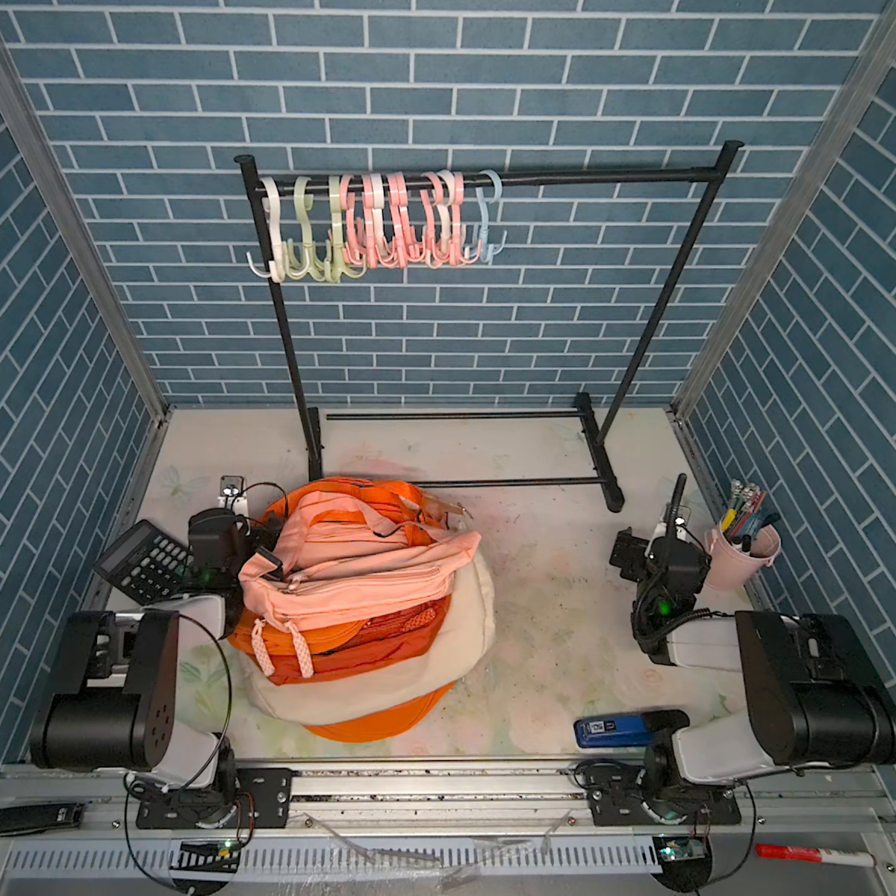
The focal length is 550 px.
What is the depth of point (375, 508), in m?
0.935
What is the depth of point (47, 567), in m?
0.882
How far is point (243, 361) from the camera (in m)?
1.173
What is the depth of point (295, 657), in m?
0.705
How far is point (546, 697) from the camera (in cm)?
85.1
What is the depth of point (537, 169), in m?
0.872
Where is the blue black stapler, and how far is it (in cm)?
(646, 726), 77.5 cm
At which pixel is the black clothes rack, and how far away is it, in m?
(310, 417), 1.221 m
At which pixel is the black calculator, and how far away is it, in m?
(150, 565), 0.956 m
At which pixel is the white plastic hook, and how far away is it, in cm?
(275, 272), 72.4 cm
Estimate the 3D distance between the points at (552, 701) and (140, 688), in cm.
62.2
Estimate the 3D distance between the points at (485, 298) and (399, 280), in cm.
17.1
